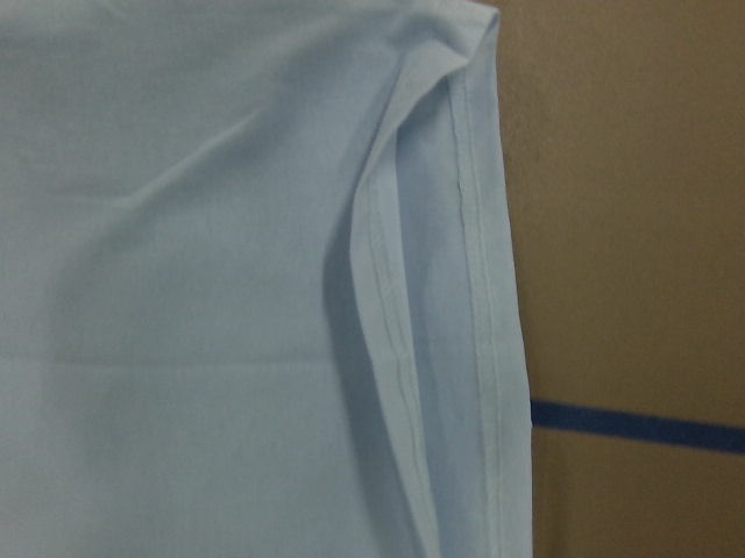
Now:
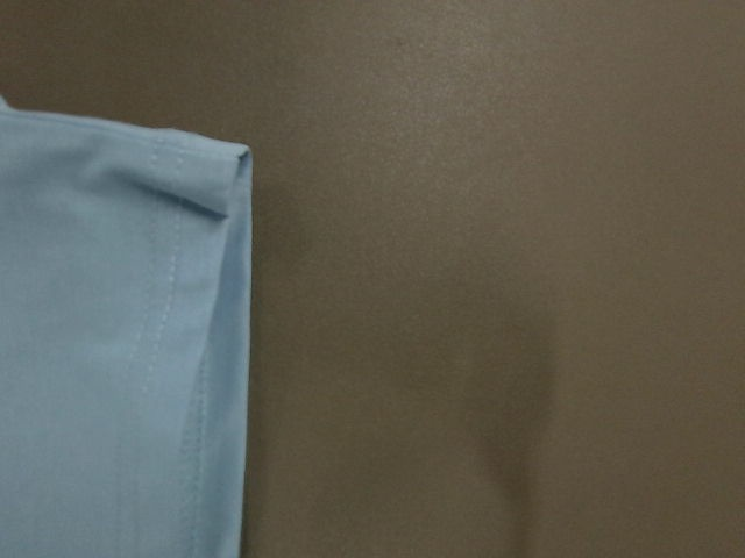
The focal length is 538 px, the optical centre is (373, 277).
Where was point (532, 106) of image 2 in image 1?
out of view
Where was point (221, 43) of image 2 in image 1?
out of view
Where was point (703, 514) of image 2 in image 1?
out of view
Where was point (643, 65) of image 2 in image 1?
out of view
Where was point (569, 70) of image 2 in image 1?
out of view
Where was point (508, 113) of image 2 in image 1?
out of view
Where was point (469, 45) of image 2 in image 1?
out of view
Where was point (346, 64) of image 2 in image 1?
out of view
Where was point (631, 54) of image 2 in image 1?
out of view
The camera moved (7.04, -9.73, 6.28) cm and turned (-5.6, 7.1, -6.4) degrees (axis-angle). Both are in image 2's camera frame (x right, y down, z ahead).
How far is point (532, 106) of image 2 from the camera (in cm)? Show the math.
Match in image 1: out of view, so can't triangulate
Estimated depth ≈ 17.6 cm
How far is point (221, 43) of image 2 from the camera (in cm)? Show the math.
Match in image 1: out of view, so can't triangulate
Estimated depth ≈ 15.7 cm
